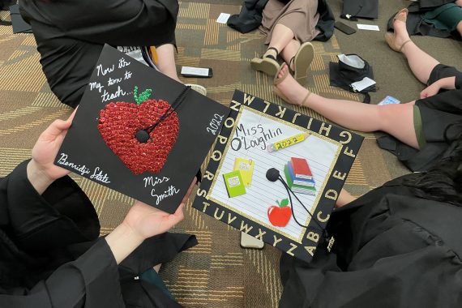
**Edge to edge, how wide is the black graduation cap at pixel column 140, row 132 in feet? Roughly is fine. Number only.**
1

**Range to the strappy sandal at pixel column 393, row 36 in feet? Roughly is fine. Number only.**
8

**The black graduation cap at pixel column 140, row 132 — depth in feet? Roughly is fine. Number only.**
3

